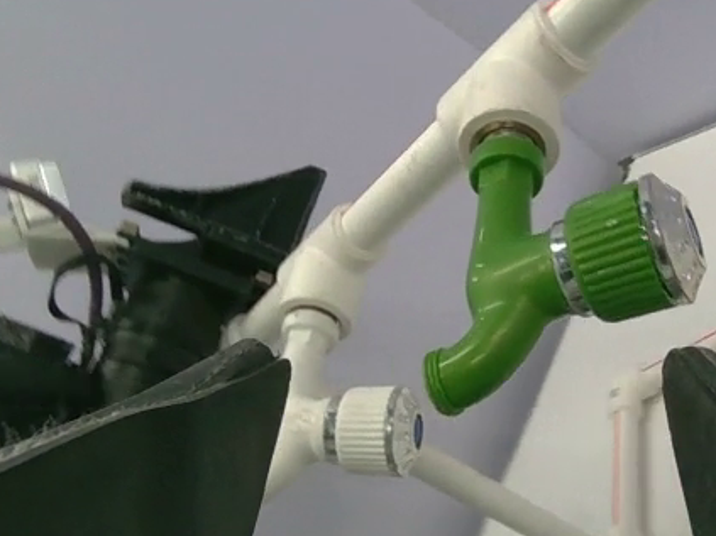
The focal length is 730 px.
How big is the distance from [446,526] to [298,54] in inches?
22.61

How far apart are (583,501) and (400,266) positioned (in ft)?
1.12

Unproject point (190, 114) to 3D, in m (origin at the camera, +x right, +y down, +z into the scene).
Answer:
(-0.172, -0.163, 0.810)

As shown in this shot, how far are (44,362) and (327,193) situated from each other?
48.4cm

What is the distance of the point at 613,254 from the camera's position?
0.18 meters

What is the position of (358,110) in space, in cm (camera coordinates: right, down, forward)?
(0.3, -18.8, 88.2)

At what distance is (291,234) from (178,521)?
0.36m

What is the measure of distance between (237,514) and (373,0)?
2.854 ft

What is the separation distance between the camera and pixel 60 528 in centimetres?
7.6

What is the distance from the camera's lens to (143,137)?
0.79 m

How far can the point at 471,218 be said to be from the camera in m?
0.92

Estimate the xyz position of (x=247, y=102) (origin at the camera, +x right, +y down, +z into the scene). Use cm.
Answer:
(-11.6, -18.3, 83.5)

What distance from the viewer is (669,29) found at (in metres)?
0.74

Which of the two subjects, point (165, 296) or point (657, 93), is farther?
point (657, 93)

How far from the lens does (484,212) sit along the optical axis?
235mm

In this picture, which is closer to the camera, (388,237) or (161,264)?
(388,237)

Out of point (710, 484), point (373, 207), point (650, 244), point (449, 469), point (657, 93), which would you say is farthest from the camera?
point (657, 93)

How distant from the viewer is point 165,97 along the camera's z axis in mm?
803

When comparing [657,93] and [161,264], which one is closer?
[161,264]

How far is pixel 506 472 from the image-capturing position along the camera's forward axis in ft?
2.72

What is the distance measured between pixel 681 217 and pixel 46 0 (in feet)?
2.45

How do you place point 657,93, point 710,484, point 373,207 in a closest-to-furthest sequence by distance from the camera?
point 710,484 → point 373,207 → point 657,93

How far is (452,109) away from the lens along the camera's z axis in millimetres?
286
